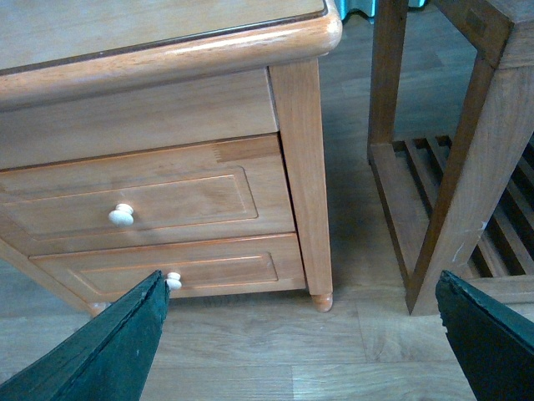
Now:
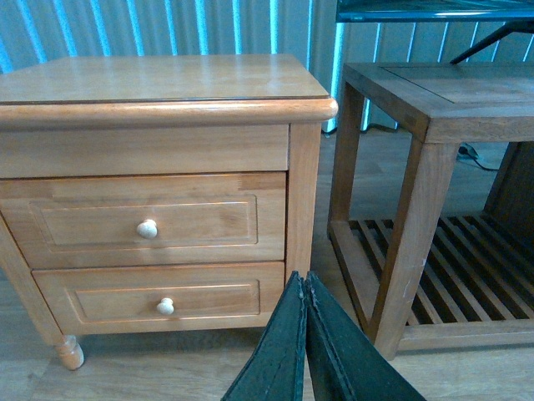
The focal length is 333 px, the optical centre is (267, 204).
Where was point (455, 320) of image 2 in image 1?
[524, 272]
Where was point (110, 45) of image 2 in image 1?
out of view
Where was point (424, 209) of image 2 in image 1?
[488, 164]
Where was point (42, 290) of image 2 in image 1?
[48, 271]
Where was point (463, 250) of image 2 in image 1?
out of view
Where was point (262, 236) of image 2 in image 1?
[262, 210]
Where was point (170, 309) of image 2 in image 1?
[177, 284]
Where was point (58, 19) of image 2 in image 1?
out of view
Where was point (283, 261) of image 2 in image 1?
[294, 232]
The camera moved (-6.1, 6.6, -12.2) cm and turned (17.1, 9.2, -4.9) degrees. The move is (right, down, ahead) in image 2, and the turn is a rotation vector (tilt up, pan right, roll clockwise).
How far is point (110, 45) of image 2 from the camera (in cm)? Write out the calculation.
Match in image 1: out of view, so can't triangulate
Depth by eye ≈ 136.4 cm
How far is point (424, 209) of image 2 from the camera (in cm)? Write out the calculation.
Match in image 1: (488, 164)
Lens distortion: small
Without the rotation = (488, 164) rotated by (-17.1, -9.2, 4.9) degrees = (419, 279)
Disparity in y = 279 − 209 = 70 px
Pixels from centre = 279 − 204 = 75 px
Depth = (focal length × move down − pixels from centre × move ahead) ÷ disparity = (333 × 6.6 − 75 × (-12.2)) ÷ 70 = (2197.8 − (-915)) ÷ 70 = 3112.8 ÷ 70 = 44.5 cm
